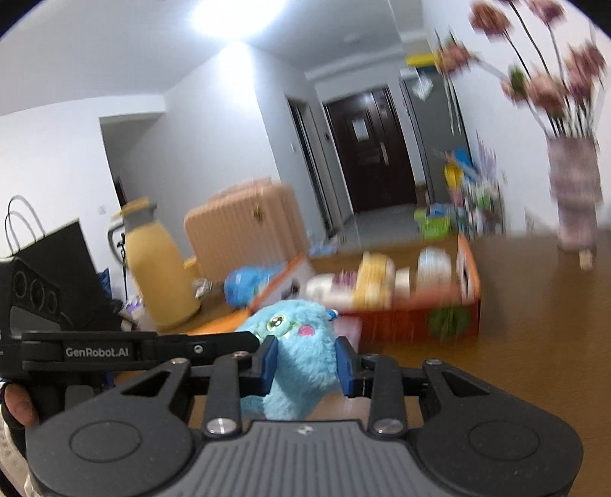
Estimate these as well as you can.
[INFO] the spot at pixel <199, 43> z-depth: 2.02 m
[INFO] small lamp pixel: Small lamp not found
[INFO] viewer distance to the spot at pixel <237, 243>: 0.70 m
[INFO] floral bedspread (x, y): Not visible
